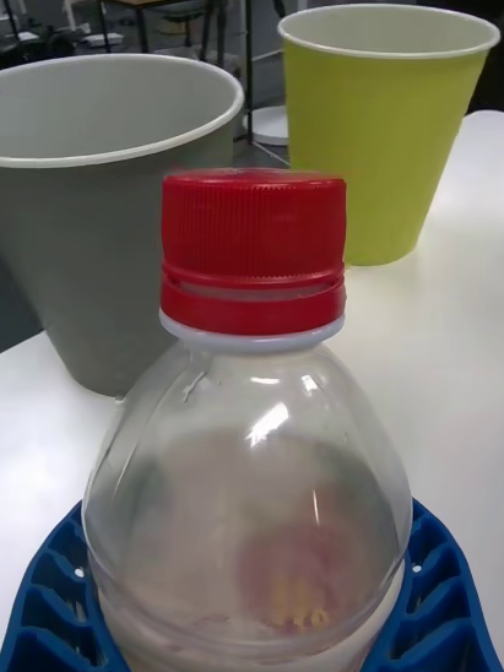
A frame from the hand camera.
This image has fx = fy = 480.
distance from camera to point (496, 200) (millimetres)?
676

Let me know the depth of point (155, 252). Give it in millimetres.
318

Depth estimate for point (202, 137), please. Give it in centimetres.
28.0

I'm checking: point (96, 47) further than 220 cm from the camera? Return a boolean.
True

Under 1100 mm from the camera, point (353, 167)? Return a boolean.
True

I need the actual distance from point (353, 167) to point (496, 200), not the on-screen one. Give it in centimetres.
31.6

